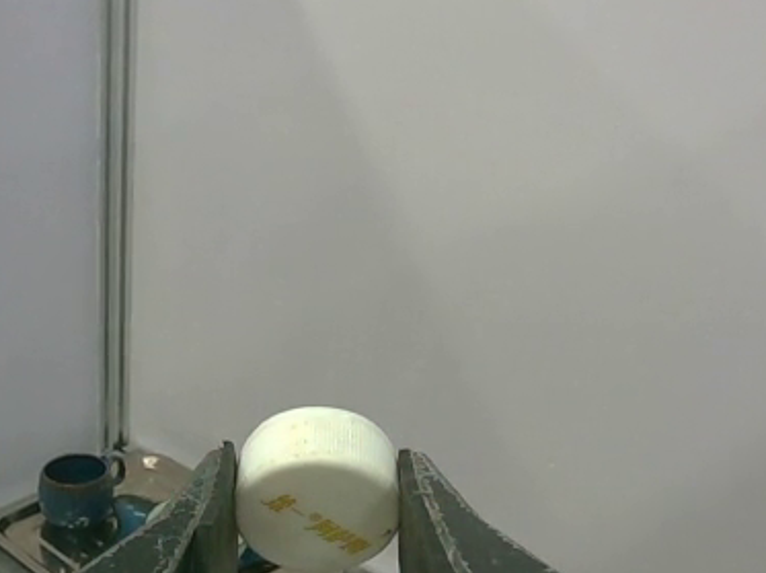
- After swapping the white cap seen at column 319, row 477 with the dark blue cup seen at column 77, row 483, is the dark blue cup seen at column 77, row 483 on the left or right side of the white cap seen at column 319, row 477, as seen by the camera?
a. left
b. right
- b
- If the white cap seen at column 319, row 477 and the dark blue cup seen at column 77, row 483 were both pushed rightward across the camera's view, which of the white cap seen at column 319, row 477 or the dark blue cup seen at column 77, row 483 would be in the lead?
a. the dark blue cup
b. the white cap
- b
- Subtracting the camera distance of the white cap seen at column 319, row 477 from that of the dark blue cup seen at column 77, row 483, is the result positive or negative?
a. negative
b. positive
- b
